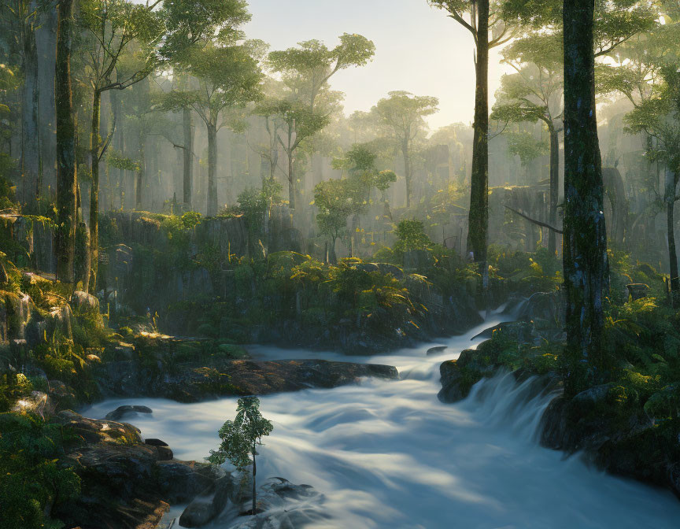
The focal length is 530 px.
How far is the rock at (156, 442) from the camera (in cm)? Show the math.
Opposite edges: (145, 443), (168, 445)
Actual size: about 37.9 cm
Size in pixels = sqrt((168 - 145)^2 + (445 - 443)^2) = 23 px
Distance from the camera = focal length * actual size / size in pixels = 530 * 37.9 / 23 = 873.3 cm
